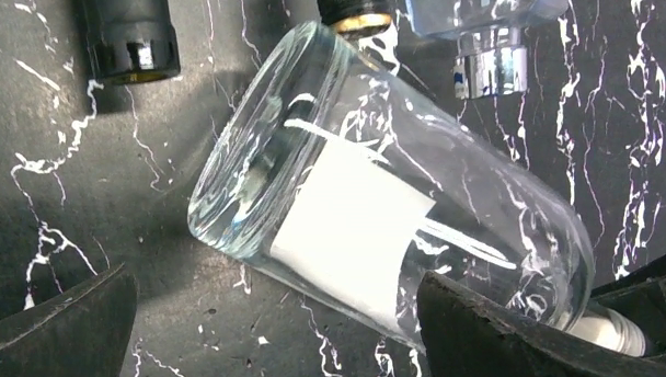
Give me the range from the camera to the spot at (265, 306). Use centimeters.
23.8 cm

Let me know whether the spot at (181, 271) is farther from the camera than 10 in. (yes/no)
no

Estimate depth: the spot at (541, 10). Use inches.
9.1 in

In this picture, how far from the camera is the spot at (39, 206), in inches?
7.1 in

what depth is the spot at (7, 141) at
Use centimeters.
17.5 cm

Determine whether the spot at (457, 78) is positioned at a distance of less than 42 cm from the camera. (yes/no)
yes

